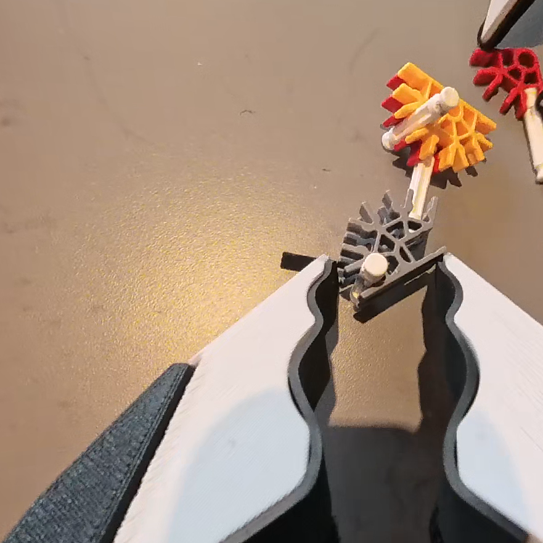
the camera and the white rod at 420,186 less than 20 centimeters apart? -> yes
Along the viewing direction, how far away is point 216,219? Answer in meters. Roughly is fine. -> 0.16 meters
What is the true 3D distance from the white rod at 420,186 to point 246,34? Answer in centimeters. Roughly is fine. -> 8 centimeters
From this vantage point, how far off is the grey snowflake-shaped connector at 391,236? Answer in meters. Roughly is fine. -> 0.13 meters
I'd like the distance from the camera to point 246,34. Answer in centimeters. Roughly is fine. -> 18 centimeters
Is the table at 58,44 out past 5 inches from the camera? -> yes
